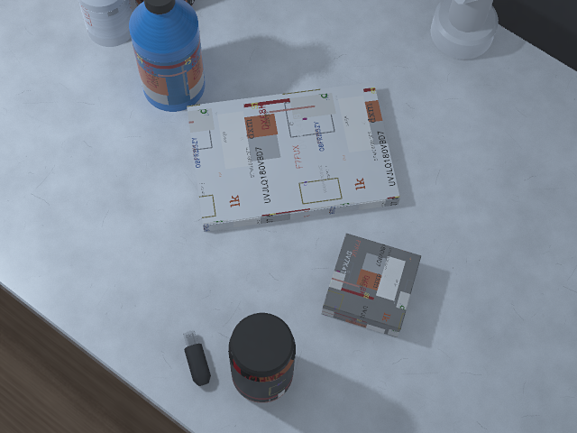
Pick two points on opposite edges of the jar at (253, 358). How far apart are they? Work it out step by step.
True span ≈ 5.7 cm
Edges: (229, 358), (294, 358)
Span in the image = 294 - 229 = 65 px
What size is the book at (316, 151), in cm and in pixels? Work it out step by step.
True span ≈ 20.6 cm
Edges: (196, 168), (387, 142)
Span in the image = √((387 - 196)² + (168 - 142)²) = 193 px
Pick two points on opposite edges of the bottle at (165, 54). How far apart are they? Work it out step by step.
True span ≈ 6.7 cm
Edges: (136, 58), (201, 51)
Span in the image = √((201 - 136)² + (58 - 51)²) = 65 px
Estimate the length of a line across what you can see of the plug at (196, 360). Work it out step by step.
True span ≈ 5.5 cm
Edges: (188, 331), (203, 385)
Span in the image = √((203 - 188)² + (385 - 331)²) = 56 px
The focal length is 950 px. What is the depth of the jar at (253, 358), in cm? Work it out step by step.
Distance from the camera = focal length · true span / span in the image = 950 · 5.7 / 65 = 83.3 cm
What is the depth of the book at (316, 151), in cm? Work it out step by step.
Distance from the camera = focal length · true span / span in the image = 950 · 20.6 / 193 = 101.4 cm
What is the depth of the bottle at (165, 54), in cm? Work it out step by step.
Distance from the camera = focal length · true span / span in the image = 950 · 6.7 / 65 = 97.9 cm
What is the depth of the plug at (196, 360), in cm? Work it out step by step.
Distance from the camera = focal length · true span / span in the image = 950 · 5.5 / 56 = 93.3 cm
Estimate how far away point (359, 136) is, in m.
1.022
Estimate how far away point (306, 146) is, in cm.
101.6
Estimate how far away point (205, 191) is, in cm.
99.3
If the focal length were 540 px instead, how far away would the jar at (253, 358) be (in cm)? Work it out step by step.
Distance from the camera = focal length · true span / span in the image = 540 · 5.7 / 65 = 47.4 cm
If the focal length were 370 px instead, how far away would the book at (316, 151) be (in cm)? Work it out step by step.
Distance from the camera = focal length · true span / span in the image = 370 · 20.6 / 193 = 39.5 cm
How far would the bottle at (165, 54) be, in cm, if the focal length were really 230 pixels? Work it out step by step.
Distance from the camera = focal length · true span / span in the image = 230 · 6.7 / 65 = 23.7 cm
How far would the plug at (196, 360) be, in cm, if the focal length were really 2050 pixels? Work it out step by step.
Distance from the camera = focal length · true span / span in the image = 2050 · 5.5 / 56 = 201.3 cm
